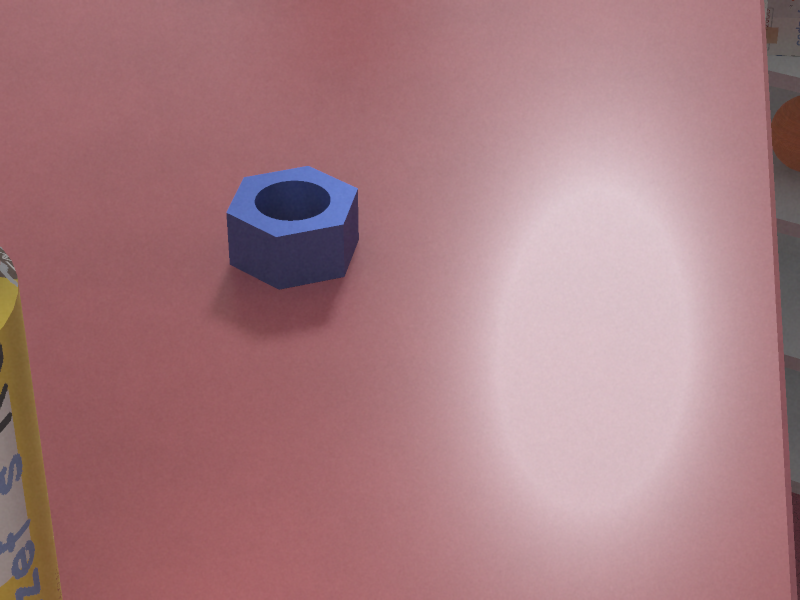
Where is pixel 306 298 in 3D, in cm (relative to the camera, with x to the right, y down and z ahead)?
(-3.0, 0.0, 62.5)

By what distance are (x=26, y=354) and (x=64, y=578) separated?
123mm

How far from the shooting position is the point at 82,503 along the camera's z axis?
1.783 ft

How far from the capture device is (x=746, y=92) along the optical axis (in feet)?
2.41

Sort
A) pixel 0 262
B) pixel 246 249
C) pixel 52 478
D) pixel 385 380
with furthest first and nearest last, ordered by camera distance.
pixel 246 249 > pixel 385 380 > pixel 52 478 > pixel 0 262

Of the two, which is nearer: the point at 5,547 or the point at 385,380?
the point at 5,547

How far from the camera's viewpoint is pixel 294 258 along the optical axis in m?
0.62

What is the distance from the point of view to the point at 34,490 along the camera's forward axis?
1.389 feet

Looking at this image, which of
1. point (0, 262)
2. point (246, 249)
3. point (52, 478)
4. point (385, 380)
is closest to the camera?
point (0, 262)

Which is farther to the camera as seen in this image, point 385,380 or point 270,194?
point 270,194

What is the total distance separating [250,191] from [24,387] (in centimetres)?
23.7

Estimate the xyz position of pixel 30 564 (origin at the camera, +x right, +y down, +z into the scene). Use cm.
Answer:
(-8.1, 5.8, 42.7)

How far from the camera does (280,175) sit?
64.8cm

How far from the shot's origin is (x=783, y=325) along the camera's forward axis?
1889 millimetres

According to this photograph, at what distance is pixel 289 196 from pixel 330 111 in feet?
0.28

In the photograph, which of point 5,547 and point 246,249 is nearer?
point 5,547

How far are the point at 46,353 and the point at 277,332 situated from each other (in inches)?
2.80

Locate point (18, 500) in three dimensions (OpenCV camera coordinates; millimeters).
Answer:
(-81, 43, 416)

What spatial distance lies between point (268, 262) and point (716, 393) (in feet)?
0.49

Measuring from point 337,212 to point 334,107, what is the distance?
0.11m

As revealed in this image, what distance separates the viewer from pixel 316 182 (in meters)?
0.64

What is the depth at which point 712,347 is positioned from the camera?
602mm

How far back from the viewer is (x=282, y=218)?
0.65m
